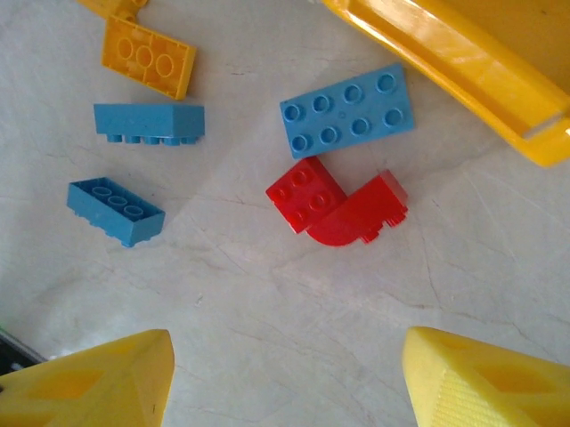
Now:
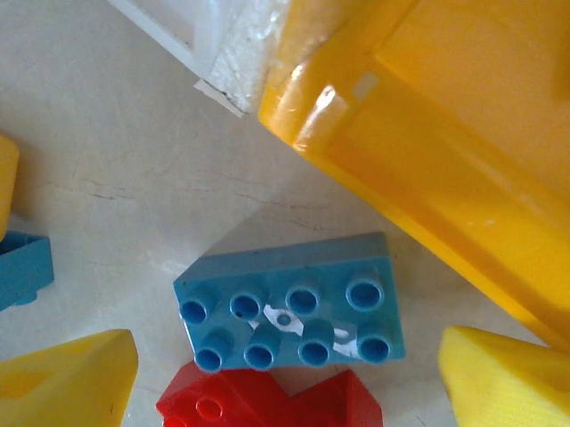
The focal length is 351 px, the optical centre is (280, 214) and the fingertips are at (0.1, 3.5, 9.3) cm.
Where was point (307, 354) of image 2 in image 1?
[355, 127]
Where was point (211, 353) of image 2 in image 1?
[300, 138]
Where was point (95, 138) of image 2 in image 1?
[235, 37]
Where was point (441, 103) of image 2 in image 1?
out of view
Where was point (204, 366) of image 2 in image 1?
[296, 147]
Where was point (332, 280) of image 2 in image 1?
[368, 80]
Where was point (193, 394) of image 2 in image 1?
[288, 174]
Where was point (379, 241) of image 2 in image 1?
[398, 66]
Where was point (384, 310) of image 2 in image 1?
[398, 91]
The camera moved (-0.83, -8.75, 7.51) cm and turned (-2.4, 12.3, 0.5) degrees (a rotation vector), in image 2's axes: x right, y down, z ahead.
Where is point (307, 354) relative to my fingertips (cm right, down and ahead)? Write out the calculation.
In image 1: (355, 127)
Lens distortion: small
With the camera's turn undone = (355, 127) rotated by (2.4, -12.3, -0.5) degrees = (278, 113)
Shift in y = 113 − 354 = -241 px
Pixels from centre = 113 − 214 = -101 px
Depth = (focal length × move down − pixels from centre × move ahead) ÷ shift = (351 × (-8.75) − (-101) × 7.51) ÷ (-241) = (-3071.25 − (-758.51)) ÷ (-241) = -2312.74 ÷ (-241) = 9.6 cm
Right of the camera = (x − centre x) × depth ÷ focal length = (307 − 280) × 9.6 ÷ 351 = 0.7 cm
Down from the camera = (y − centre y) × depth ÷ focal length = (354 − 214) × 9.6 ÷ 351 = 3.8 cm
Offset = (right, down, depth) − fingertips = (0.7, 3.8, 9.6) − (0.1, 3.5, 9.3) = (0.6, 0.3, 0.3) cm
Is that point where the fingertips would close? yes
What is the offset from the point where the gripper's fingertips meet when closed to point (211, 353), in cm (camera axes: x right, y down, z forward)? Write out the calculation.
In image 1: (300, 138)
Lens distortion: small
With the camera's turn undone = (300, 138) rotated by (2.4, -12.3, -0.5) degrees = (223, 122)
Shift in y = 122 − 353 = -231 px
Pixels from centre = 122 − 214 = -92 px
Depth = (focal length × move down − pixels from centre × move ahead) ÷ shift = (351 × (-8.75) − (-92) × 7.51) ÷ (-231) = (-3071.25 − (-690.92)) ÷ (-231) = -2380.33 ÷ (-231) = 10.3 cm
Right of the camera = (x − centre x) × depth ÷ focal length = (211 − 280) × 10.3 ÷ 351 = -2.0 cm
Down from the camera = (y − centre y) × depth ÷ focal length = (353 − 214) × 10.3 ÷ 351 = 4.1 cm
Offset = (right, down, depth) − fingertips = (-2.0, 4.1, 10.3) − (0.1, 3.5, 9.3) = (-2.1, 0.6, 1.0) cm
Is that point where the fingertips would close? maybe
